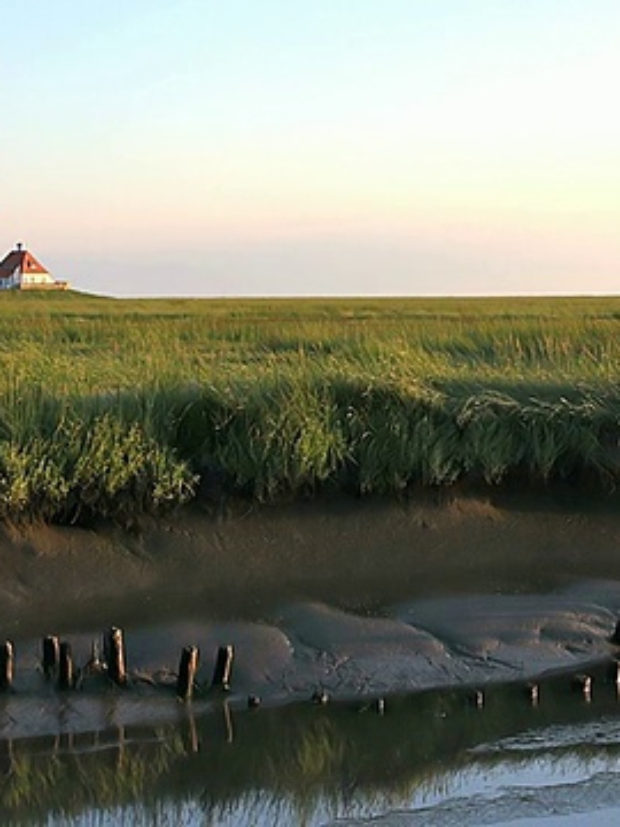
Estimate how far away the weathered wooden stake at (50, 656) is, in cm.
907.8
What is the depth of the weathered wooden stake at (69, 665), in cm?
901.6
